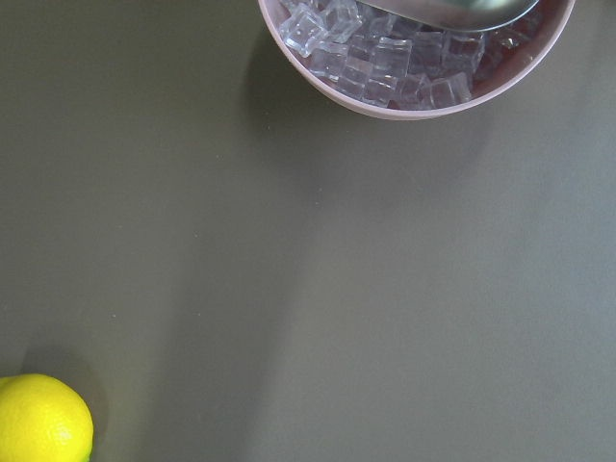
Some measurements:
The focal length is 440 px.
the depth at the point at (100, 116) (inches)? Roughly is fine. -> Approx. 15 in
Depth of the point at (497, 147) from the viewer (inches)? Roughly is fine. -> Approx. 14 in
the depth at the point at (577, 409) (inches)? Roughly is fine. -> Approx. 14 in
I'd like the distance from the camera to the point at (380, 155). Measure in inches. Roughly is fine. -> Approx. 14 in
Guess how far the point at (221, 344) is from the lens. Measure in inches. Roughly is fine. -> Approx. 14 in
what's the real distance the point at (577, 409) to the point at (380, 155)
Measure in inches. Roughly is fine. -> Approx. 10 in
What's the camera's distance to the point at (603, 274) (inches)? Roughly is fine. -> Approx. 14 in
